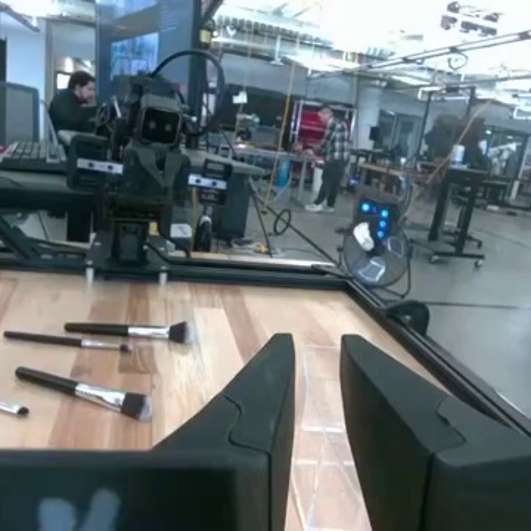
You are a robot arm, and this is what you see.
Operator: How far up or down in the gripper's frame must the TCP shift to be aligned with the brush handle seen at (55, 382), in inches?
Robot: down by 7.6 in
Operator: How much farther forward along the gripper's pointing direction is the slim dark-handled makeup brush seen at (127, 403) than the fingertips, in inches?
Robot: 9.9 in
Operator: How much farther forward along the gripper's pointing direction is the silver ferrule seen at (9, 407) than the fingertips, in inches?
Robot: 9.1 in
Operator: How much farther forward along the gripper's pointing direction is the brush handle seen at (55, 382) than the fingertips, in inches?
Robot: 10.6 in
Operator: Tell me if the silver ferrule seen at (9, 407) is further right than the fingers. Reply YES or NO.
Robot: NO
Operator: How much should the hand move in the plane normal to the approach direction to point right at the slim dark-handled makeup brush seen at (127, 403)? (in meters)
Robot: left by 0.135 m and down by 0.200 m
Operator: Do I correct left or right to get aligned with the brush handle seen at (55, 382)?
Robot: left
